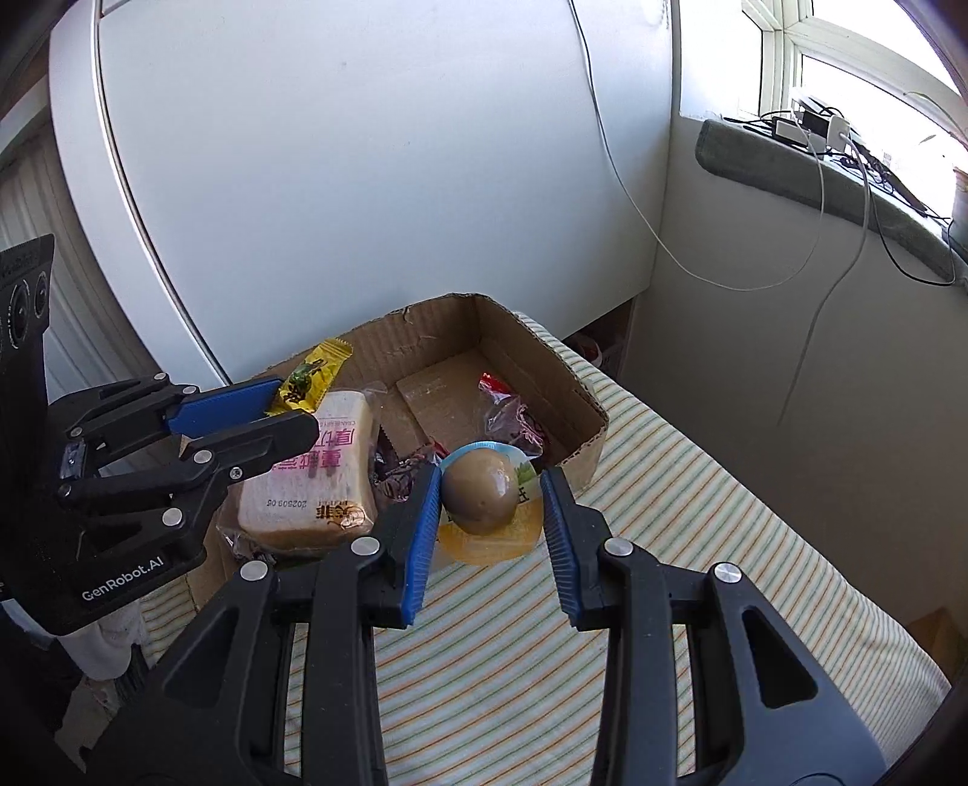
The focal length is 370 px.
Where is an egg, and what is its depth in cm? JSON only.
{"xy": [478, 487], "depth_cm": 11.1}
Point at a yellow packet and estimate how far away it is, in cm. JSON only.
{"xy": [304, 389], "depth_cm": 14.1}
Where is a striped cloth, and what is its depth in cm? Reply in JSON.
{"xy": [489, 691], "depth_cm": 14.9}
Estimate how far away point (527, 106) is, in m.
0.280
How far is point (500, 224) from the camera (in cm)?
34.8
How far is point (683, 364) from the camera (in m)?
0.609
